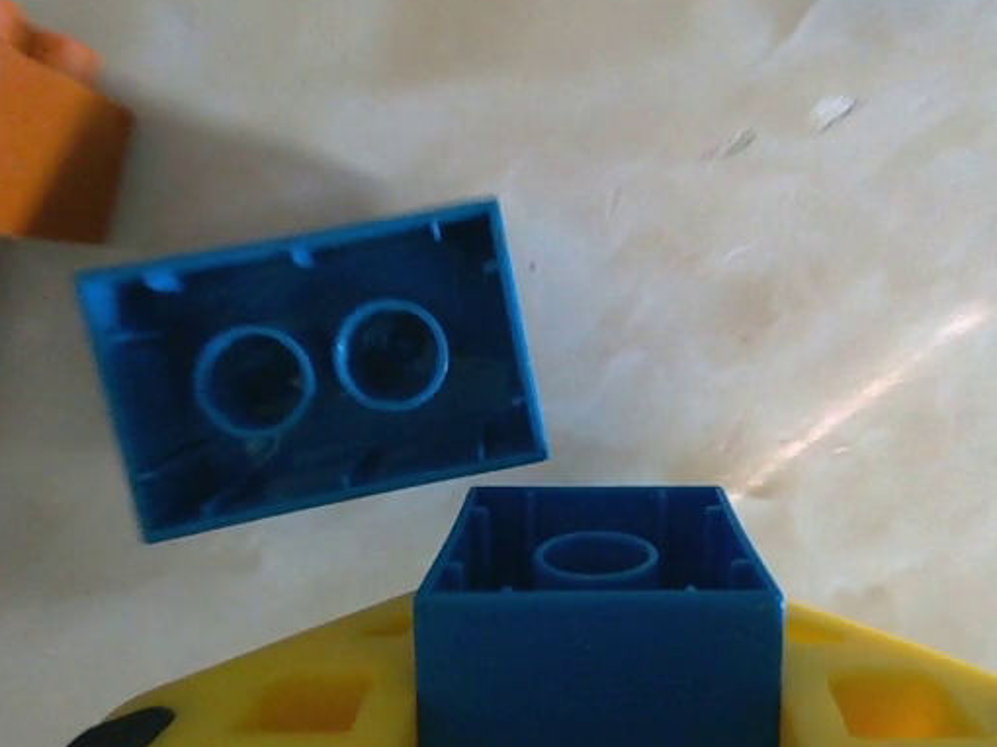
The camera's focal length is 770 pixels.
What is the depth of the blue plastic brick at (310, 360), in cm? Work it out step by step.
Physical size ≈ 3.0 cm
Edges: (286, 239), (338, 500)
Apparent size = sqrt((338 - 286)^2 + (500 - 239)^2) = 266 px
Depth = focal length * physical size / apparent size = 770 * 3.0 / 266 = 8.7 cm
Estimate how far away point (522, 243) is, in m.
0.11
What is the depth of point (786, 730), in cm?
6.5
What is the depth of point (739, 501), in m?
0.12
